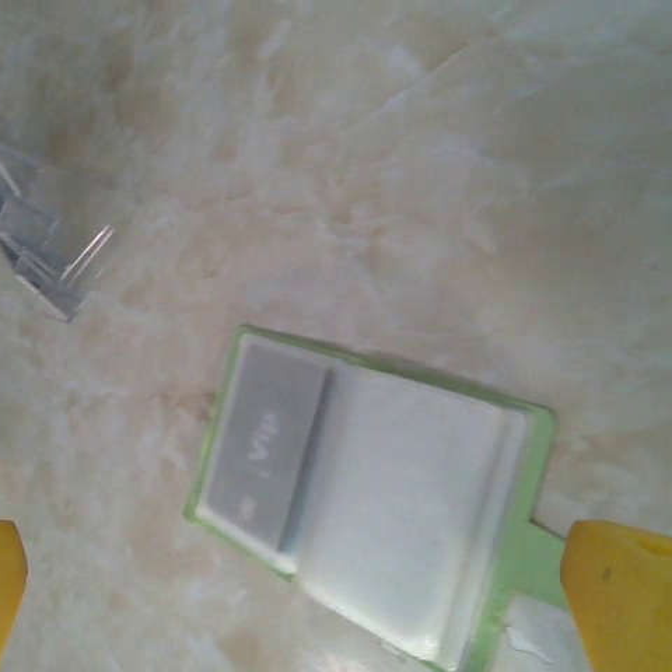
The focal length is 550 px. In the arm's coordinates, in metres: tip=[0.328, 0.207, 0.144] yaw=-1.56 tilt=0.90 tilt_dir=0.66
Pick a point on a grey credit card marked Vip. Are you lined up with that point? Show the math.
Grey credit card marked Vip: at (273, 405)
Spot straight below the gripper: (518, 505)
Gap right in the picture ≈ -0.104 m
Gap up in the picture ≈ 0.042 m
Picture right, in the arm's axes = (cos(yaw), sin(yaw)) = (cos(-1.56), sin(-1.56)) = (0.011, -1.000)
Picture up, in the arm's axes = (-sin(yaw), cos(yaw)) = (1.000, 0.011)
Move = gap right · picture right + gap up · picture up = -0.104 · (0.011, -1.000) + 0.042 · (1.000, 0.011) = (0.041, 0.104) m
Target = tip + move = (0.328, 0.207) + (0.041, 0.104) = (0.369, 0.311) m
Distance to move = √(0.041² + 0.104²) = 0.112 m
Lined up (within 0.02 m)? 0.112 ≥ 0.02, so no
